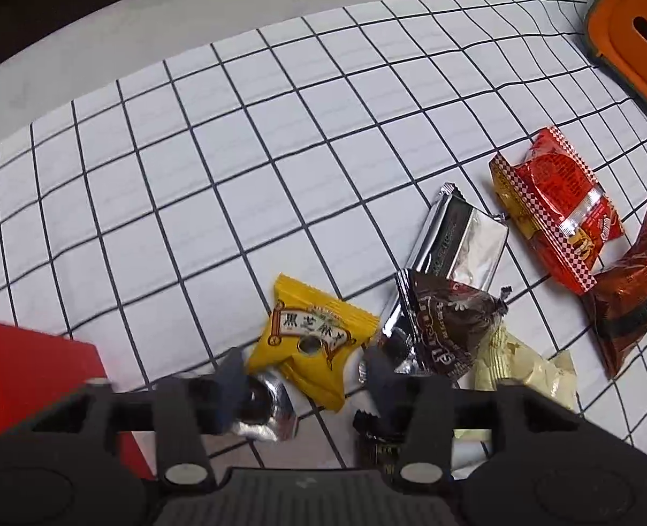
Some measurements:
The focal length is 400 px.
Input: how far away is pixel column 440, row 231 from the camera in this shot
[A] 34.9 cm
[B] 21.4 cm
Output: [B]
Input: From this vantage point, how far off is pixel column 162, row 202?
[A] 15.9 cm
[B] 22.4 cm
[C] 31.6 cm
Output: [B]
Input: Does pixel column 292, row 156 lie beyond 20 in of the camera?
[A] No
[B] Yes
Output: [A]
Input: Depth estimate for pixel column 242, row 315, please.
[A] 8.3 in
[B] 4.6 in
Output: [A]
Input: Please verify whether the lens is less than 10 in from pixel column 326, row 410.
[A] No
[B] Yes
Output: [B]
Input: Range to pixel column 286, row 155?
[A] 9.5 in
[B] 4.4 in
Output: [A]
